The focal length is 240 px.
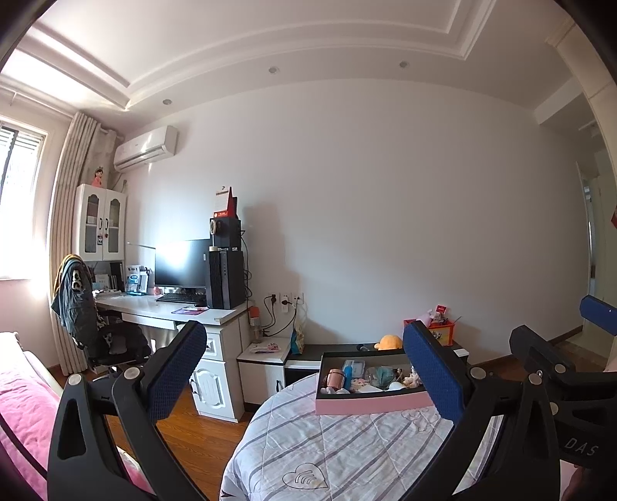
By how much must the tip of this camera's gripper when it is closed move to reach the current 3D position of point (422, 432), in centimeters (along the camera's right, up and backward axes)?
(23.0, -31.0, -18.4)

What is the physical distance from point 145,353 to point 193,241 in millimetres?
988

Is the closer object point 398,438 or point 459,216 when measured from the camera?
point 398,438

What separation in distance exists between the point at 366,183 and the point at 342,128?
503mm

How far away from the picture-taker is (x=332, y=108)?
1.70 meters

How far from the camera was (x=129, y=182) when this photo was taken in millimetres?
1978

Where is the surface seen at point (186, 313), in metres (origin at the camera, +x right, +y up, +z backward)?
(-0.696, -0.362, -1.274)

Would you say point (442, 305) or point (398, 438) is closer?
point (398, 438)

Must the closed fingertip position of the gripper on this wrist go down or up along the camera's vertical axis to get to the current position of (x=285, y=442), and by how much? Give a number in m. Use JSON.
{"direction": "down", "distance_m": 0.315}

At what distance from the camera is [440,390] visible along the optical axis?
2.75 inches

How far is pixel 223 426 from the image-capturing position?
3.725ft

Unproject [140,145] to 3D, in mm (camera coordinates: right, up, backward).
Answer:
(-1595, 1061, -1759)

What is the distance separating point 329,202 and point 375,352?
122.2cm

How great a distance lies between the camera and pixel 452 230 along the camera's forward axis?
60.73 inches

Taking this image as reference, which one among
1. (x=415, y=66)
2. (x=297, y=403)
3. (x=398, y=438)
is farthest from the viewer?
(x=415, y=66)

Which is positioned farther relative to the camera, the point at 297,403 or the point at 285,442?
the point at 297,403

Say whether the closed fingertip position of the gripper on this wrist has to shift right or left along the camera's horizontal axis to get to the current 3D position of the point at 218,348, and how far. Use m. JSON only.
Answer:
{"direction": "left", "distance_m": 0.464}

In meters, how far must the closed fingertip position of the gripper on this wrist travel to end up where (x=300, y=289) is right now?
1.56

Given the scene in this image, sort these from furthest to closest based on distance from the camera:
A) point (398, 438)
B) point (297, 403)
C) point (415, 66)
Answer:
point (415, 66), point (297, 403), point (398, 438)

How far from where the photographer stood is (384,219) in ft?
5.31

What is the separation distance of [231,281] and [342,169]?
3.660 feet

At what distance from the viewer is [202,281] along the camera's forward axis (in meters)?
1.61

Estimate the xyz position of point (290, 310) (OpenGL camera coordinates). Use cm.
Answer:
(-8.8, -40.3, -166.1)

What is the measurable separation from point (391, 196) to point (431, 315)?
2.952ft

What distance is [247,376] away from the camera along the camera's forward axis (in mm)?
1318

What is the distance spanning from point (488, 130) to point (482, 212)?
87.0 cm

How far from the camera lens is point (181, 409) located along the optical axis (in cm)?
123.0
